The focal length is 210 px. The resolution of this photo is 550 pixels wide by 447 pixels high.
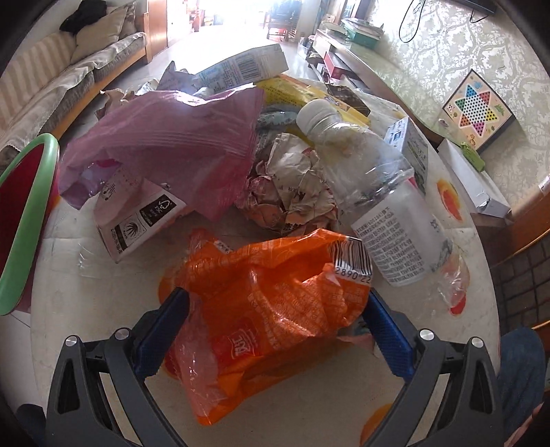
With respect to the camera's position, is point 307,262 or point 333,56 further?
point 333,56

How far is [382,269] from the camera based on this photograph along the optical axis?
0.388 ft

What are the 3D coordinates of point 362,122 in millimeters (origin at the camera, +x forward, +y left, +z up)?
(188, -92, 115)

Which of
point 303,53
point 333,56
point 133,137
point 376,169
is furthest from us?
point 303,53

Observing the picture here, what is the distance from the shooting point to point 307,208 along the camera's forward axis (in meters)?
0.113

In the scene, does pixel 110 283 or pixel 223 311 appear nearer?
pixel 223 311

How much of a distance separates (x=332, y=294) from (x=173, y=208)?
3.80 inches

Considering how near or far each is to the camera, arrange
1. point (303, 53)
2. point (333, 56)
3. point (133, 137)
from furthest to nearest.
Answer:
point (303, 53) → point (333, 56) → point (133, 137)

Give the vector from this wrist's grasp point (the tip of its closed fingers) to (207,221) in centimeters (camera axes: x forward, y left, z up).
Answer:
(1.7, 4.9, 4.2)

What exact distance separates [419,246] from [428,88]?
1.218 metres

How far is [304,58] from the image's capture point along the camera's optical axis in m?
1.574

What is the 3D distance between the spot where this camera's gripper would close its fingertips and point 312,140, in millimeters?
103

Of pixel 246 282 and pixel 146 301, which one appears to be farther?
pixel 146 301

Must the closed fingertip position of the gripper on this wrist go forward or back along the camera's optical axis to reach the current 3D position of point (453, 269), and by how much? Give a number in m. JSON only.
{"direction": "forward", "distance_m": 0.035}

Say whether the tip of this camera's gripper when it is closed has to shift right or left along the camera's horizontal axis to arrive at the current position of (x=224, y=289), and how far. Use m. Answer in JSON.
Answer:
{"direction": "left", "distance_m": 0.024}

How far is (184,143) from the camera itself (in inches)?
3.27

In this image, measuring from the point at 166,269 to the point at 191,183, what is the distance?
0.065 m

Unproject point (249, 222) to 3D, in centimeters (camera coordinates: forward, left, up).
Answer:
(15.1, 1.9, 0.6)

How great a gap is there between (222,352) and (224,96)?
0.119 meters

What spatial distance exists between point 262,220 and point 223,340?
6.9 cm

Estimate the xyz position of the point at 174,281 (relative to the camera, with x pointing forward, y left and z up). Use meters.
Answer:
(0.123, 0.066, -0.032)

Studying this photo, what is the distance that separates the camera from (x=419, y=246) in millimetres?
94

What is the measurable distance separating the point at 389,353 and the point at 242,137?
119mm

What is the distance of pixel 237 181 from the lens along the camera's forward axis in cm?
10.3

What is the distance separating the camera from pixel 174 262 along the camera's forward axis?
0.427ft

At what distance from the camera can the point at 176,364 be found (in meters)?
0.087

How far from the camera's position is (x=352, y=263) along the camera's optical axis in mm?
89
